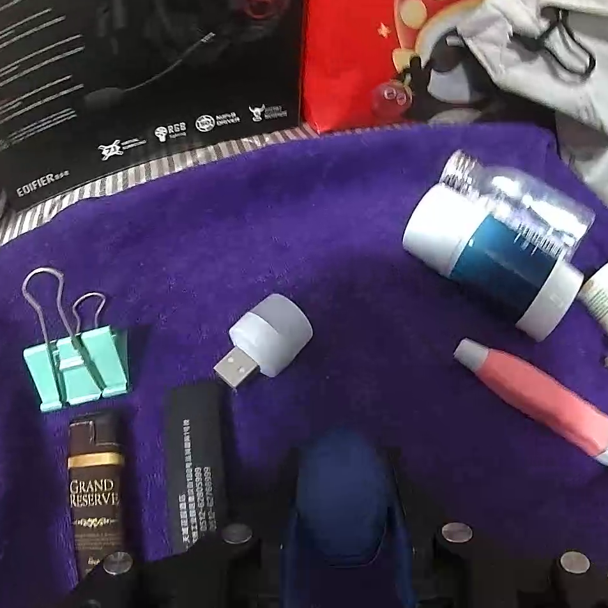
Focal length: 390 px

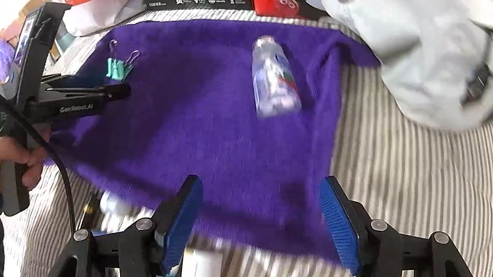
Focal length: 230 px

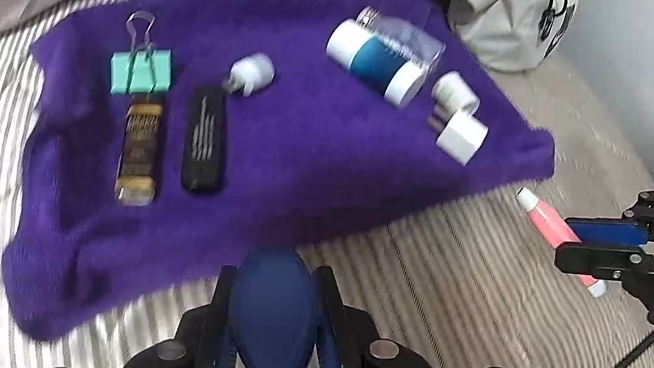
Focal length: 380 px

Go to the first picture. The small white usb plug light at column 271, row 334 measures 1 inch across.
